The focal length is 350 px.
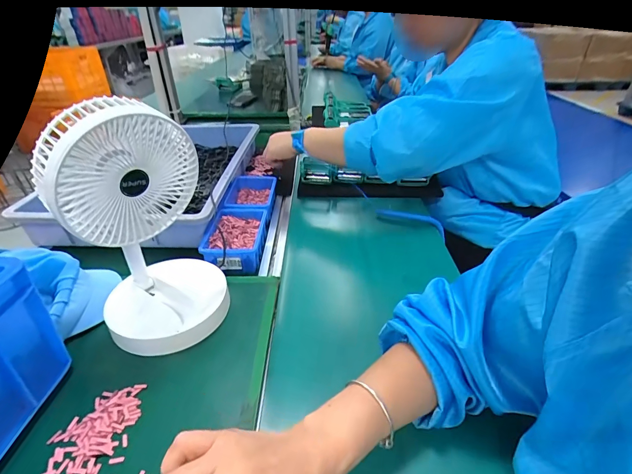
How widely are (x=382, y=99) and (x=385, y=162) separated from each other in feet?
3.259

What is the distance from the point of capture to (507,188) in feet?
2.723

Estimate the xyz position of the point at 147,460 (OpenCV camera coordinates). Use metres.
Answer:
(-0.162, 0.214, 0.334)

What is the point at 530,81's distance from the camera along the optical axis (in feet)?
2.490

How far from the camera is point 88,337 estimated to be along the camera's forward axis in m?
0.452

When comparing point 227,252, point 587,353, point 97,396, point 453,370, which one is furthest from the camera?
point 227,252

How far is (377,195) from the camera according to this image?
85.2 cm

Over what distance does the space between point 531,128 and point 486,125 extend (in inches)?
6.67

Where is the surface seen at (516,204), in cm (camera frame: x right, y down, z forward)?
(49.0, -7.9, 85.2)

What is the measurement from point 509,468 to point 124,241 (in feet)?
1.540

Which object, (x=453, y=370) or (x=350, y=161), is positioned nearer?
(x=453, y=370)

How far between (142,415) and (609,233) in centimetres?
44.1

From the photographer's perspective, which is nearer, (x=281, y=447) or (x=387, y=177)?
(x=281, y=447)

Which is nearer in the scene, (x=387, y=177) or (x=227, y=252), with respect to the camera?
(x=227, y=252)

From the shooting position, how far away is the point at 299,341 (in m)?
0.871

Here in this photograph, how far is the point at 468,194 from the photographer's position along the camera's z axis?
852mm

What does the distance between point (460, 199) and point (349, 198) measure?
0.278 m

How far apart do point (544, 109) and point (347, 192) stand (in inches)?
19.94

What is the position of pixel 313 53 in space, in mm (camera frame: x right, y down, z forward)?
(-15, -991, 1883)

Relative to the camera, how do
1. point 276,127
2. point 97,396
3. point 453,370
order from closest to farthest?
point 453,370 → point 97,396 → point 276,127

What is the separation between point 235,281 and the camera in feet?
1.766

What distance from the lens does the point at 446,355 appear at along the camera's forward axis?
1.152ft

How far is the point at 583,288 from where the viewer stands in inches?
8.86
